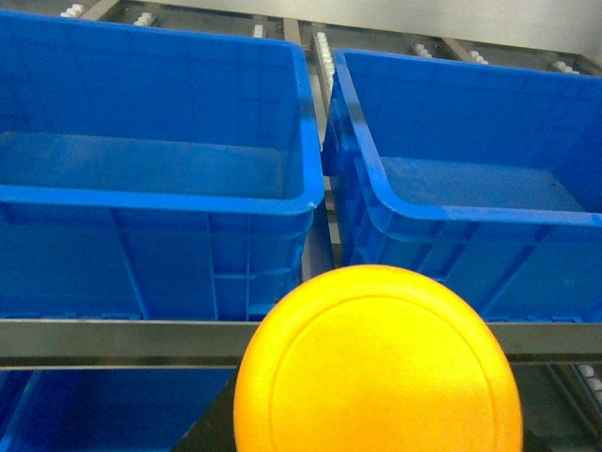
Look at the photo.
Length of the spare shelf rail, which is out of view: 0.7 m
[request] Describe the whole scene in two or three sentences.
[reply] Two open blue plastic bins sit side by side on a metal rack, and both look empty. A rounded yellow-orange object fills the bottom centre of the view, close to the camera. More blue plastic can be seen below the rack's front rail.
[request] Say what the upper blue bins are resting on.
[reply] A grey metal rack
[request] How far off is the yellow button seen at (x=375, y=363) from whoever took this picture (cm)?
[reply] 7.6
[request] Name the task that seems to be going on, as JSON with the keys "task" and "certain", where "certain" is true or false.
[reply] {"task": "reaching toward storage bins on a rack", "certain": false}
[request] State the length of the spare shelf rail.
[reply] 0.7 m
